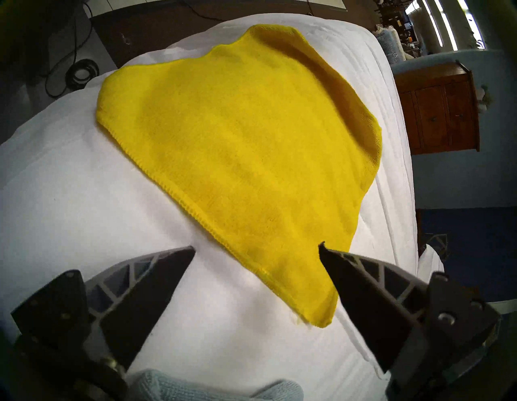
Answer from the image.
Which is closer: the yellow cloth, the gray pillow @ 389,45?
yellow cloth
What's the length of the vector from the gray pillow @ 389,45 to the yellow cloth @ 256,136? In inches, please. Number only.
150.6
